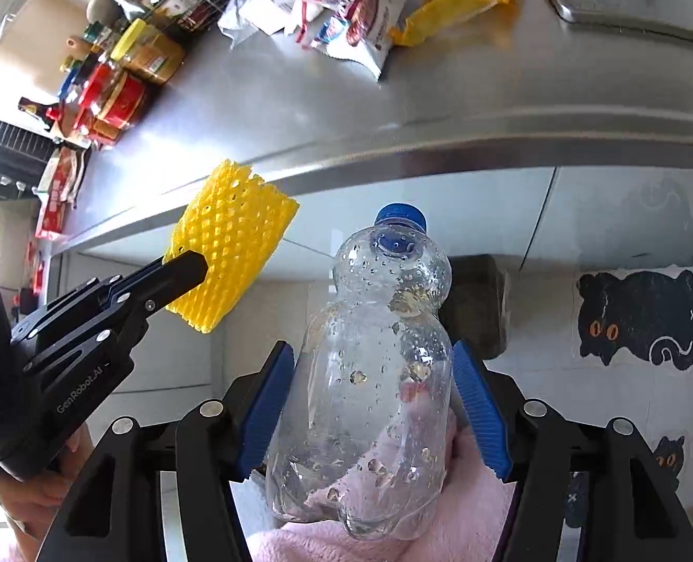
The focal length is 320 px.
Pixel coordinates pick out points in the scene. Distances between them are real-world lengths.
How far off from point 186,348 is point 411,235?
4.032 ft

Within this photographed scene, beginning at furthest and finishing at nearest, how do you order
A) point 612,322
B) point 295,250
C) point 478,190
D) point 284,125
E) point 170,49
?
point 612,322 → point 295,250 → point 170,49 → point 478,190 → point 284,125

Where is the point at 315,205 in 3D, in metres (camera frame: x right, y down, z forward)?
(-0.035, -0.083, 0.351)

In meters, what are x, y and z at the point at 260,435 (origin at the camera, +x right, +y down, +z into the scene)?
(-0.024, 0.043, 0.080)

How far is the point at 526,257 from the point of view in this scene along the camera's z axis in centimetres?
58.2

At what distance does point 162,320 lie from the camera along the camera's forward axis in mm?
1038

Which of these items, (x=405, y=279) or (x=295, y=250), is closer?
(x=405, y=279)

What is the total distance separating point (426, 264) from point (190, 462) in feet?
0.38

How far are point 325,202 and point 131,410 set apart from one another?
3.540 ft

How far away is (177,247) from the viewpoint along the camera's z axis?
14.8 centimetres

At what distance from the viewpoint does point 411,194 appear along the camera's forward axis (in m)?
0.30

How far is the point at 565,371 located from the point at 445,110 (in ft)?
2.88

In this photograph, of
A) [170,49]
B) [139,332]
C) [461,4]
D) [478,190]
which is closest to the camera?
[139,332]

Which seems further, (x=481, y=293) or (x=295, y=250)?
(x=481, y=293)

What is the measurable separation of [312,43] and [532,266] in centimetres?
69.6

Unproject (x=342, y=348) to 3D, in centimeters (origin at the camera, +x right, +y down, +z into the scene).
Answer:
(-0.2, 2.4, 11.4)

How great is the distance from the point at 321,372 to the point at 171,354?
1.19 meters

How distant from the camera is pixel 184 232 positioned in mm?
148

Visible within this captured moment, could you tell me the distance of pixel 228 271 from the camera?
15.8cm

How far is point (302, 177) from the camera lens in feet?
0.69

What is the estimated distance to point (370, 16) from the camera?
0.512 ft

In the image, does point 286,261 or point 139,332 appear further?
point 286,261

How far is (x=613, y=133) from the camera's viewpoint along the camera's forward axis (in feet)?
0.38
